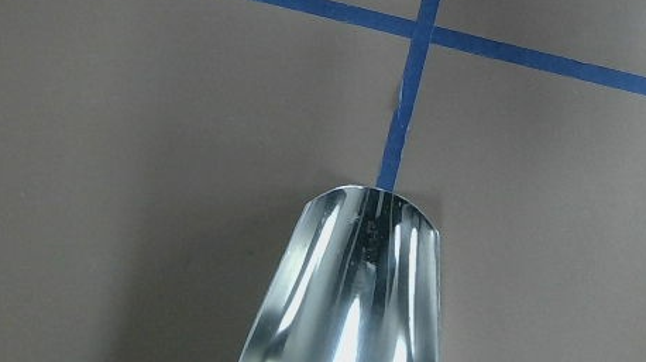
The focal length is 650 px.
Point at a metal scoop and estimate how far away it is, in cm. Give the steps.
Position in the image: (339, 357)
Opposite edges: (258, 313), (437, 313)
Size in the image = 437 − 258 = 179 px
True size ≈ 8.9 cm
Depth = focal length × true size ÷ size in the image = 650 × 8.9 ÷ 179 = 32.3 cm
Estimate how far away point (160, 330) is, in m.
0.343
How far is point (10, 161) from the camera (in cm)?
34.5
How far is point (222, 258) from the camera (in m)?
0.346
